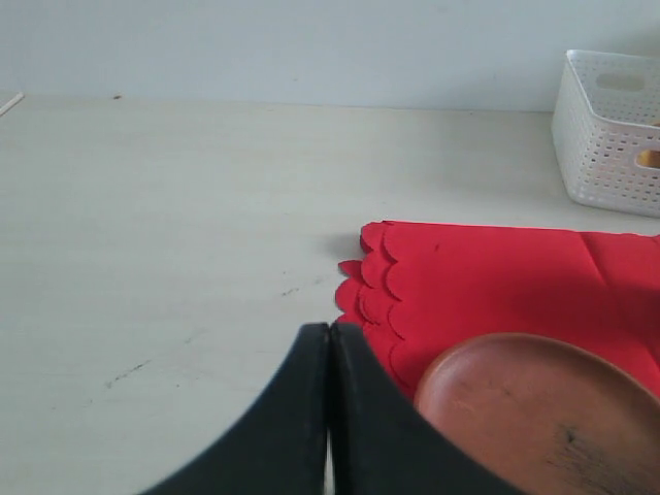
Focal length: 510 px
<question>How far is the spot at (21, 414) away from the spot at (140, 85) (inches)? A rough figure will do. Tell me briefly.</question>
<answer>Roughly 17 in in a straight line.</answer>
<question>Are the camera and the plate near (526, 414) less than 5 in apart?</question>
<answer>no</answer>
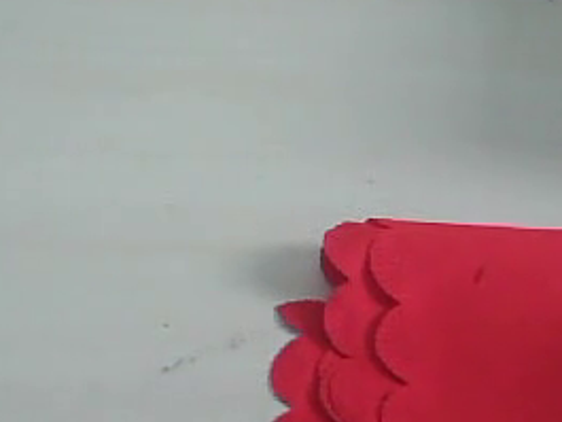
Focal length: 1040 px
<question>How far is the spot at (132, 238) away from the spot at (350, 376) (inches)? A rough figure will do. Tell me briefly.</question>
<answer>Roughly 5 in in a straight line.</answer>
<question>Are the camera and the spot at (524, 28) less than 12 in apart?</question>
<answer>no</answer>
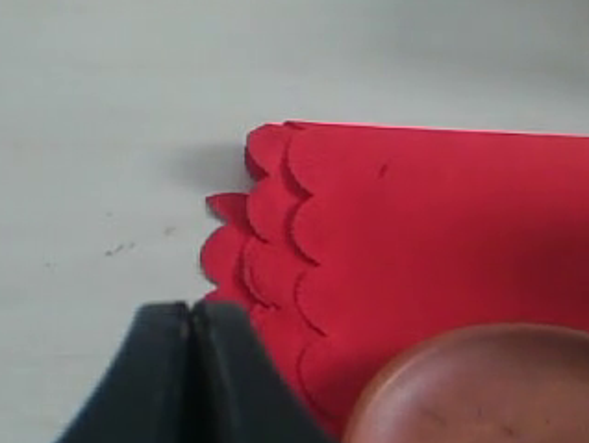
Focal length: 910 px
<question>How far is the spot at (173, 323) away from the spot at (47, 423) (inches)? A rough figure will do. Tell me briefly.</question>
<answer>Roughly 8 in in a straight line.</answer>
<question>Are the camera and the spot at (106, 432) less than 2 in apart?</question>
<answer>no</answer>
